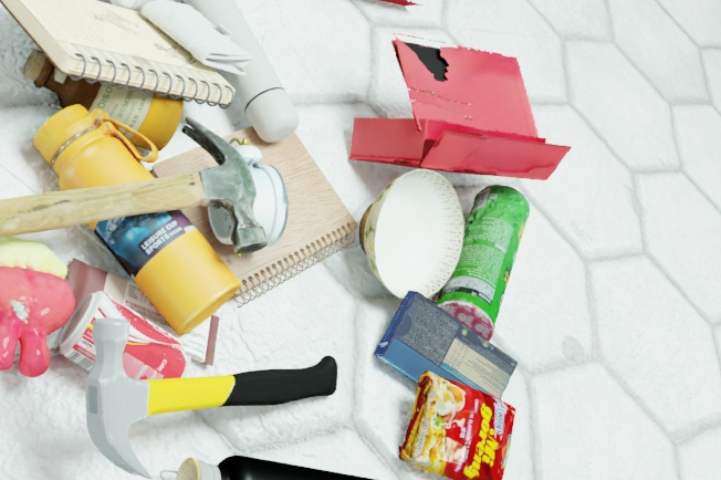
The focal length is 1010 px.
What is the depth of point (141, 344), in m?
0.854
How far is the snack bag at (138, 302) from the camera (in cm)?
94.7
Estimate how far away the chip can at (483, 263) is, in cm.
120.5
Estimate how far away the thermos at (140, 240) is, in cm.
95.1
